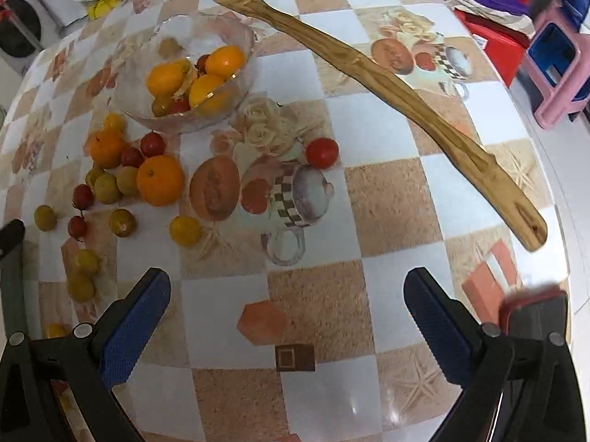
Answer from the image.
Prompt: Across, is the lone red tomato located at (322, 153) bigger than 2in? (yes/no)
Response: no

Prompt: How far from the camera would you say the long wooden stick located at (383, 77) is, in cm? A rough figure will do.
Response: 21cm, roughly.

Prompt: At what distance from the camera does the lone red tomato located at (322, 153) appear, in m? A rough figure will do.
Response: It's about 0.19m away.

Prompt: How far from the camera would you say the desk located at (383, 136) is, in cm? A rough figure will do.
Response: Depth: 20cm.

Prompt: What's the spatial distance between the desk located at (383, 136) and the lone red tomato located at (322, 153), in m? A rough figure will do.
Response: Estimated: 0.06m.

